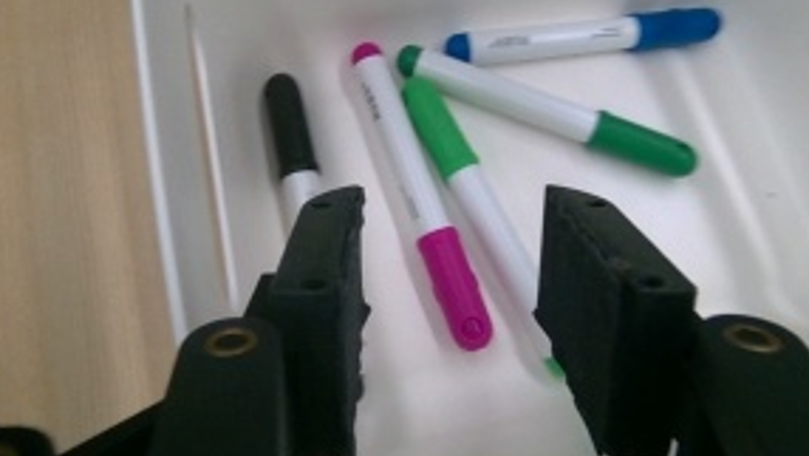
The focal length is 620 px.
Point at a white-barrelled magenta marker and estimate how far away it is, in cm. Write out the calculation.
Position in the image: (439, 247)
Edges: (364, 43), (477, 345)
Size in the image = sqrt((477 - 364)^2 + (345 - 43)^2) = 322 px
Real size ≈ 13.6 cm
Depth = focal length * real size / size in the image = 620 * 13.6 / 322 = 26.2 cm
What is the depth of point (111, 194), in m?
0.25
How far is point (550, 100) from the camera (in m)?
0.26
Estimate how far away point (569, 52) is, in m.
0.28
